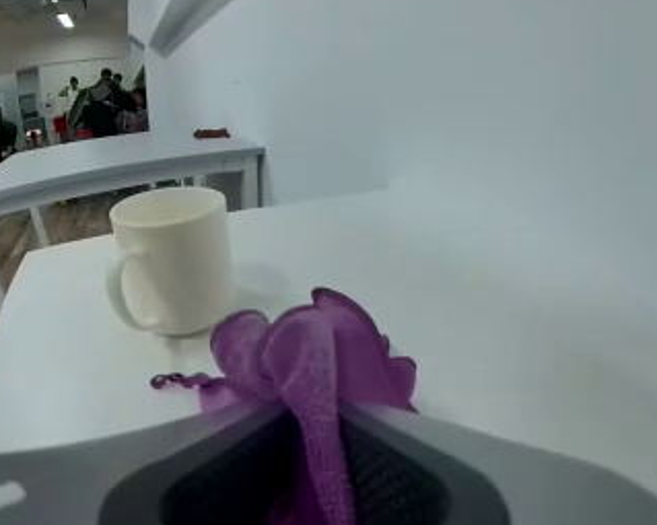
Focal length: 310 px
| depth at the spot at pixel [211, 398] | 7 in |
| depth reading for the spot at pixel [577, 295] | 12 in |
| line length the spot at pixel [583, 126] to the spot at pixel [487, 48] | 7 in |
